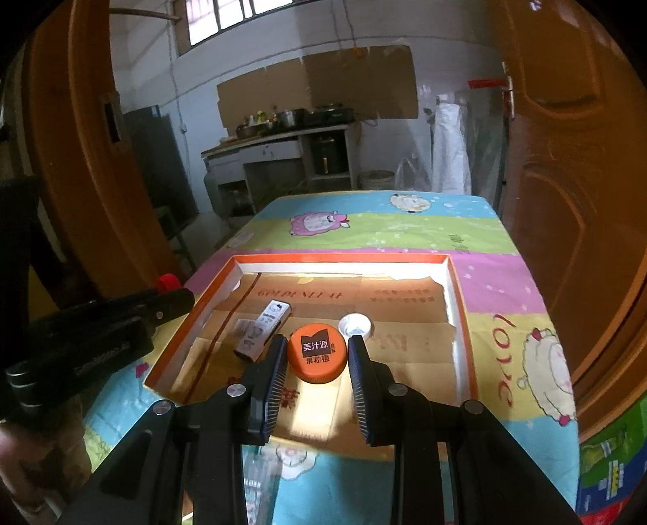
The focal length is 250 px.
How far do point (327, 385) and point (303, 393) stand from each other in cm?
2.3

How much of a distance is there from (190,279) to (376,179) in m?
1.720

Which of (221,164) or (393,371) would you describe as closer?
(393,371)

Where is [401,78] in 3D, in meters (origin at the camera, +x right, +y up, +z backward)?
(0.620, 1.479, -1.550)

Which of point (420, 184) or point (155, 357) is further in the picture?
point (420, 184)

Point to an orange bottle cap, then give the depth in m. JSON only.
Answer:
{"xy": [316, 354], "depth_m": 0.113}

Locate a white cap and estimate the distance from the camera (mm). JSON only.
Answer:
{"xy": [355, 325], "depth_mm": 235}

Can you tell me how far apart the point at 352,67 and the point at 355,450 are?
226.0cm

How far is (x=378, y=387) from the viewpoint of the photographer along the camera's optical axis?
7.9cm

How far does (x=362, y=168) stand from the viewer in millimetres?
2051

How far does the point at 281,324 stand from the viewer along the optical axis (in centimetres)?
26.2

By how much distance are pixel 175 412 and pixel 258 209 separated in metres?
2.065

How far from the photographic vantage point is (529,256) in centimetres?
66.7

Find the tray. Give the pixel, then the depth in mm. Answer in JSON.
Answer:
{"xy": [344, 257], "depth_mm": 318}

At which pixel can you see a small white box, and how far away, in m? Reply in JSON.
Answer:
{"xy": [263, 330], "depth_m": 0.248}

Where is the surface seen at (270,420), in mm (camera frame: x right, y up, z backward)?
(-17, -52, -70)

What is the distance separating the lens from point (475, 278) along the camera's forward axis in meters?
0.287

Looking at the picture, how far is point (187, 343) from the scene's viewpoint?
0.254 meters

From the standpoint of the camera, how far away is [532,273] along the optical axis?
63.6 centimetres

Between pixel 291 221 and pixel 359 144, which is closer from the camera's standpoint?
pixel 291 221

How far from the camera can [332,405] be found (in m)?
0.187
